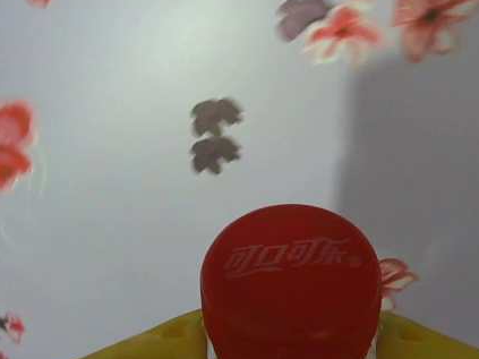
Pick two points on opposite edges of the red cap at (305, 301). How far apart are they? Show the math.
True span: about 2.7 cm
Edge pixels: (202, 301), (379, 301)
Apparent span = 379 - 202 = 177 px
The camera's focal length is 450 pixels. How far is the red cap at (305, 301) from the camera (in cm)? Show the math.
Depth = focal length * true span / apparent span = 450 * 2.7 / 177 = 6.9 cm
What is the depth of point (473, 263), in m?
0.405
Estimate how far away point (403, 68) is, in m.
0.346
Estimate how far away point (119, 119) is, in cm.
35.7
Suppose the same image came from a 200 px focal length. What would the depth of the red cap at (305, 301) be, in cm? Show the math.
Depth = focal length * true span / apparent span = 200 * 2.7 / 177 = 3.1 cm
